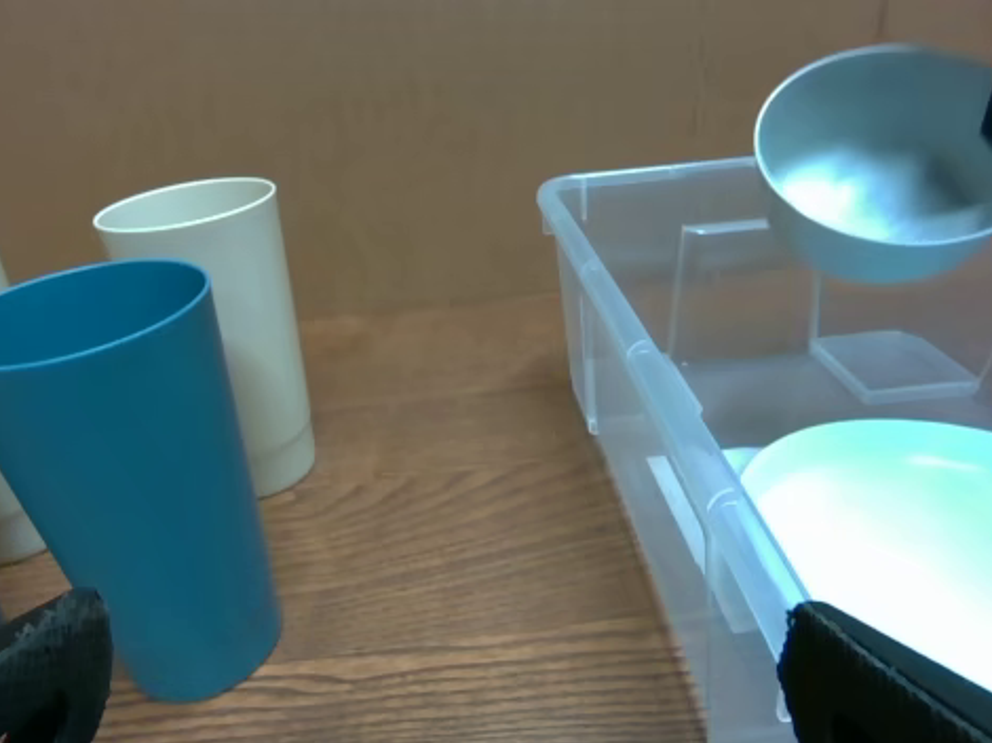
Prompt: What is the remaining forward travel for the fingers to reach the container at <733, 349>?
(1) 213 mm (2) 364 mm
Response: 2

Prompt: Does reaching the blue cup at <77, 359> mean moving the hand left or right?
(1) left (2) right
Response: 1

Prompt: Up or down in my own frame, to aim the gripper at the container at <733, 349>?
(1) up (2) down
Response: 2

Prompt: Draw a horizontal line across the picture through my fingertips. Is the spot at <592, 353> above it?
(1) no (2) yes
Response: 2

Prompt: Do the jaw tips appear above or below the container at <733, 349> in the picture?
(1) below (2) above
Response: 1

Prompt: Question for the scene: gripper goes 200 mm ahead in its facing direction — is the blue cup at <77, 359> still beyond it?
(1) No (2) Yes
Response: 1

